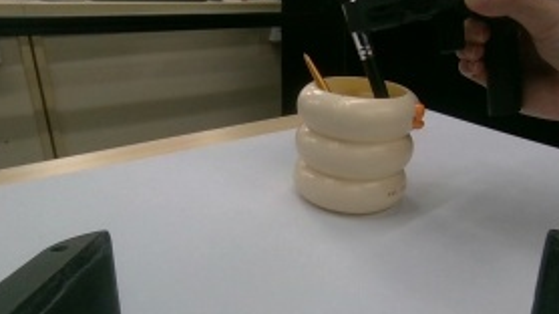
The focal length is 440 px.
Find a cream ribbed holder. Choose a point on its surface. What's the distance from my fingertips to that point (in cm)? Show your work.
Where the fingertips would meet: at (317, 247), depth ≈ 11.4 cm
Cream ribbed holder: at (352, 145), depth ≈ 34.4 cm
Ahead = object depth - fingertip depth = 34.4 - 11.4 = 23.0 cm
Right of the fingertips ≈ 4.8 cm
Down from the fingertips ≈ -6.4 cm
Distance = √(ahead² + right² + down²) = √(23.0² + 4.8² + (-6.4)²) = 24.4 cm
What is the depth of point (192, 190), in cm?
40.5
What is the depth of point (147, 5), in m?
1.210
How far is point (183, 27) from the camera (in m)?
1.201
